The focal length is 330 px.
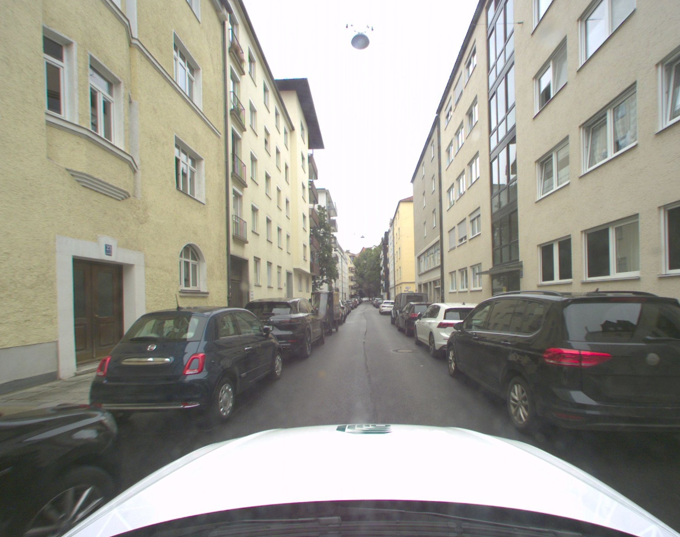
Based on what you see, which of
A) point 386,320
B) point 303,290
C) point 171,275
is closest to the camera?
point 171,275

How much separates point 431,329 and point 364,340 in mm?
4038

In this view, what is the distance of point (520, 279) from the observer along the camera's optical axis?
11733 mm

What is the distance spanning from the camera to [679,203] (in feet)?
19.3

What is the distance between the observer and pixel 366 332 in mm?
15277

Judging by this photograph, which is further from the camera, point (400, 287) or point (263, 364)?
point (400, 287)

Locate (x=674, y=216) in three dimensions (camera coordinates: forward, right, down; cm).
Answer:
(605, 638, -97)

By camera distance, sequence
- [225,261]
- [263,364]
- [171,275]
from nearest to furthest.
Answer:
[263,364]
[171,275]
[225,261]

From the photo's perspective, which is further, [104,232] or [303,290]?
[303,290]

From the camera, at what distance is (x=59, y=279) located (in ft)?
21.7

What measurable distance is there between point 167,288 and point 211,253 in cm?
323

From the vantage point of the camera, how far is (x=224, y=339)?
180 inches

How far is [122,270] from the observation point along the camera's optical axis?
28.3 ft

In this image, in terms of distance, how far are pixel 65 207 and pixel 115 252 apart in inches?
56.6

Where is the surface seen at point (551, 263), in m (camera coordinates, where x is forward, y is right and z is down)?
(10.07, 6.66, -0.15)

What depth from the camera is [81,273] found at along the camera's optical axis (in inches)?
295

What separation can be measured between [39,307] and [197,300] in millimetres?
5567

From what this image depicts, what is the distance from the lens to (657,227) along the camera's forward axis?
6.24 meters

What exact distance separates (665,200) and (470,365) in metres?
5.04

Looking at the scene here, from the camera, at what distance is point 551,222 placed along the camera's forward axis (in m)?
9.94

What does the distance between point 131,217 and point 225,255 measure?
5501 mm

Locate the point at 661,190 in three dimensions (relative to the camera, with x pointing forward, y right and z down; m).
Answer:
(6.20, 6.23, -1.47)

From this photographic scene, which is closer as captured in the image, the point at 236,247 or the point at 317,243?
the point at 236,247
